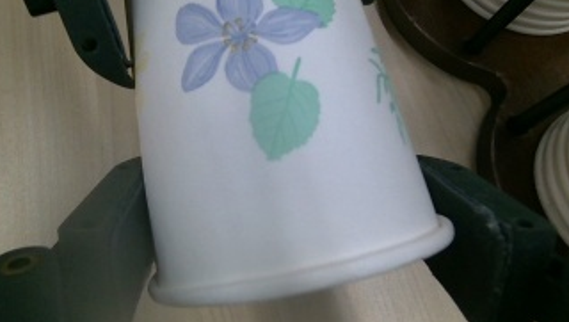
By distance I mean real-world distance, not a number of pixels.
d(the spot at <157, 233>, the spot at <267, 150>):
2.3 centimetres.
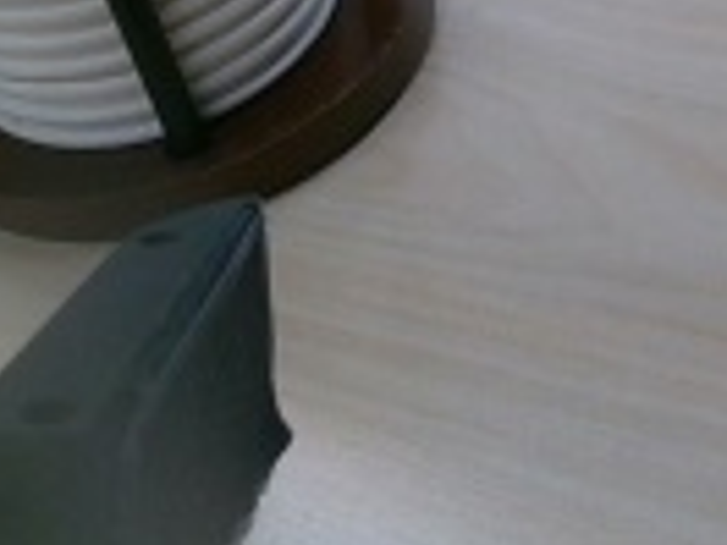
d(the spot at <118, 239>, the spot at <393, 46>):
5.9 centimetres.
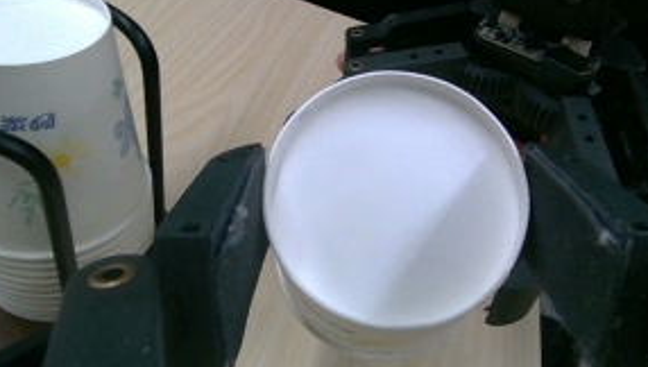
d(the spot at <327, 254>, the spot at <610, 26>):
14.7 centimetres.
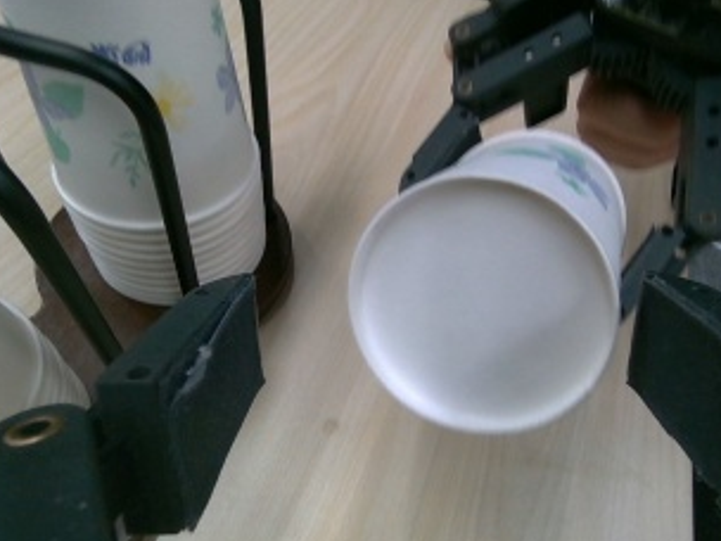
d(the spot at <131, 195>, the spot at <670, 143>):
18.5 centimetres.
